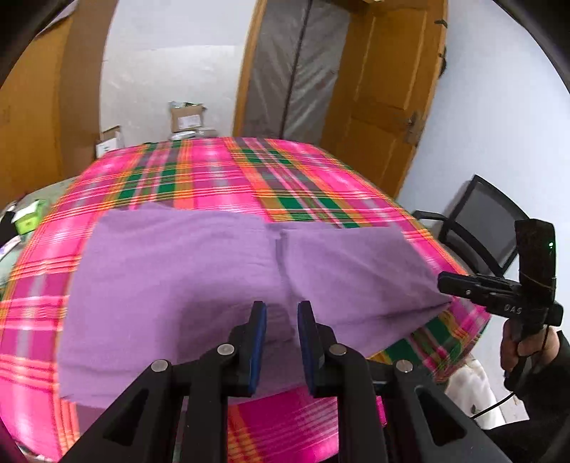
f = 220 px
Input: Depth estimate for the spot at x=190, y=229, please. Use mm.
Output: Roughly 208 mm.
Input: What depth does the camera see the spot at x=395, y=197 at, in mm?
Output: Around 1059 mm.
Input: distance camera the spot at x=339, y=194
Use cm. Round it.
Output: Close to 42 cm.
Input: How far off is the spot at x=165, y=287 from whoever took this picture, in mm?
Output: The camera is 158 mm from the spot at x=165, y=287.
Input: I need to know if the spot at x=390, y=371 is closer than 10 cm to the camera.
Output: yes
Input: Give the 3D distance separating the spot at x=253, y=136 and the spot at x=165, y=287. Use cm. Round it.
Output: 172 cm or so.
